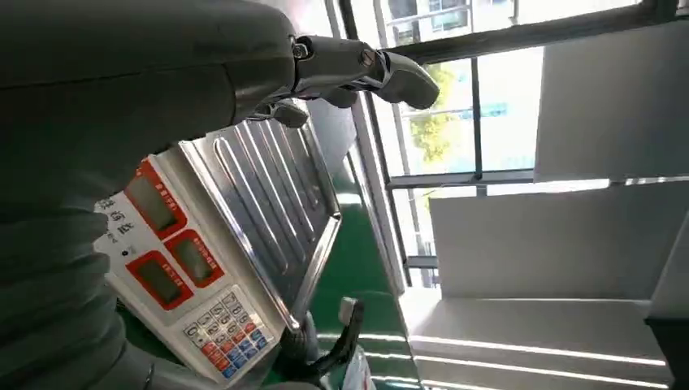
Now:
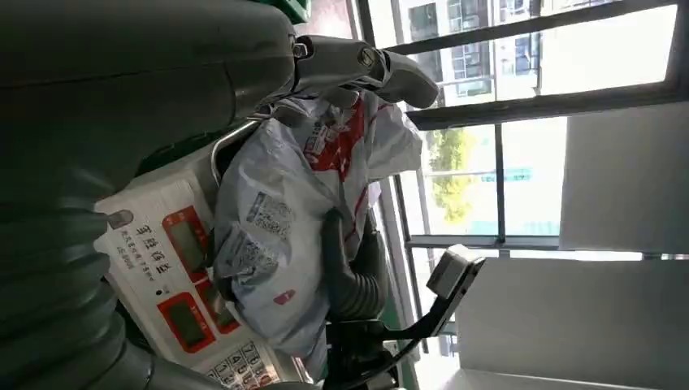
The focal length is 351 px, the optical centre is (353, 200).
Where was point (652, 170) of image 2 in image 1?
[625, 98]
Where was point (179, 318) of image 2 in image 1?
[152, 276]
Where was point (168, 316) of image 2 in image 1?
[139, 275]
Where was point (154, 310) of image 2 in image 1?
[123, 271]
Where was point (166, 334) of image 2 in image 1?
[141, 293]
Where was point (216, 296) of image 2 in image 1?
[187, 251]
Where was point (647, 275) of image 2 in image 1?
[615, 201]
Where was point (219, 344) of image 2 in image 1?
[198, 298]
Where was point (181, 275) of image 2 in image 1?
[147, 233]
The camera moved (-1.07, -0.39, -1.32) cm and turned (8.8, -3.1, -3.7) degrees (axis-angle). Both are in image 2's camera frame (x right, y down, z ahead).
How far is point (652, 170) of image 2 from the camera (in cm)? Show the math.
Same point in image 1: (625, 98)
Lens distortion: small
Corrected for the turn = (625, 98) rotated by (-8.8, 3.1, 3.7) degrees = (653, 170)
Shift in x = 653 - 652 = 1 px, too small to triangulate
Estimated depth ≈ 178.7 cm
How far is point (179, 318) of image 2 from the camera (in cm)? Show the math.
Same point in image 1: (152, 276)
Lens distortion: small
Corrected for the turn = (152, 276) rotated by (-8.8, 3.1, 3.7) degrees = (162, 319)
Shift in x = 162 - 179 = -17 px
Pixels from centre = 162 - 353 = -191 px
Depth = (focal length * move right - pixels from centre * move ahead) / shift = (351 * (-1.07) - (-191) * (-1.32)) / (-17) = (-375.57 - 252.12) / (-17) = -627.69 / (-17) = 36.9 cm
